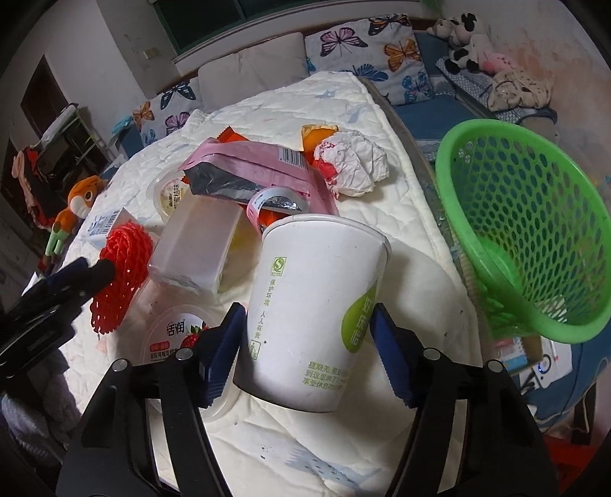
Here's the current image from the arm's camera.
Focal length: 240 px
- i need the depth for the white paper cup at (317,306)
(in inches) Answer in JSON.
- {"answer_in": 3.5}
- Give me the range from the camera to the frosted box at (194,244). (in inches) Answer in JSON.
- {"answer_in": 6.0}
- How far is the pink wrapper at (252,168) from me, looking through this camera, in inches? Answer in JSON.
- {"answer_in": 6.1}
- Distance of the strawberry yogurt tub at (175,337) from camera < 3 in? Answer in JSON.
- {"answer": false}
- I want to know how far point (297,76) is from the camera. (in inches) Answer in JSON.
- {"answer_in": 34.4}
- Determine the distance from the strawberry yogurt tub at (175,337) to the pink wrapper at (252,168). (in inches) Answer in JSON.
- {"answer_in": 5.2}
